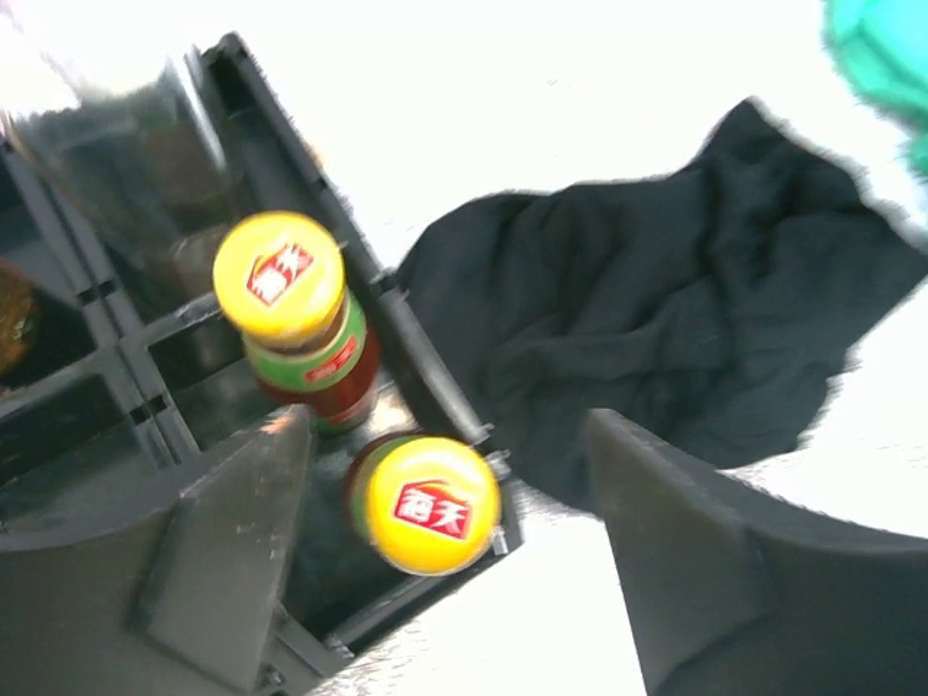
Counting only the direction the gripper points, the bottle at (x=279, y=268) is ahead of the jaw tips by 27 mm.
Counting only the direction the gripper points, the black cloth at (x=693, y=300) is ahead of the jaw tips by 134 mm.
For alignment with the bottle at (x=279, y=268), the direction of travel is left.
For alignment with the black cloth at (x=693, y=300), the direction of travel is right.
